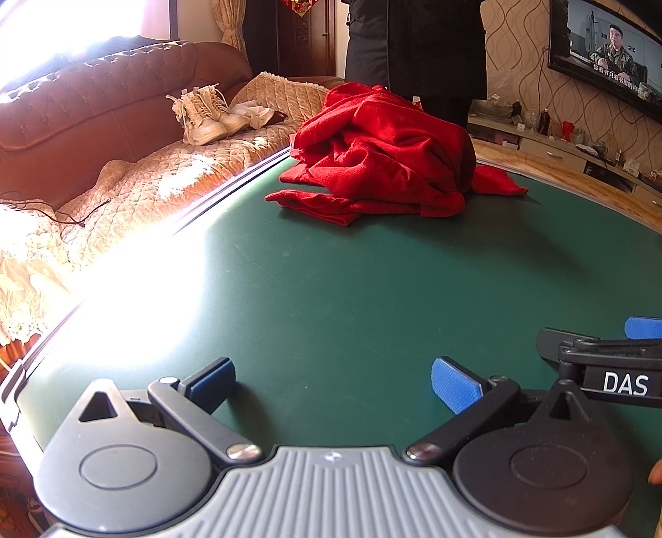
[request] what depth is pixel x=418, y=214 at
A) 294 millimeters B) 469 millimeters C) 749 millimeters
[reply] A
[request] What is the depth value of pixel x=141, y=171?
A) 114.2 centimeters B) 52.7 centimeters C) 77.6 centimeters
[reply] C
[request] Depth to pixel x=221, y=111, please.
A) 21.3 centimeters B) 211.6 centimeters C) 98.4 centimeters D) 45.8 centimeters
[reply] C
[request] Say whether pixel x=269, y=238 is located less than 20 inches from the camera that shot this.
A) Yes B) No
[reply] A
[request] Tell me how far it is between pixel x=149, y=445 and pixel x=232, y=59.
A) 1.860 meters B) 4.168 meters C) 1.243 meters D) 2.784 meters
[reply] A
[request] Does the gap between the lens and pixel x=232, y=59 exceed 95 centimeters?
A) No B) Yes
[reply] B
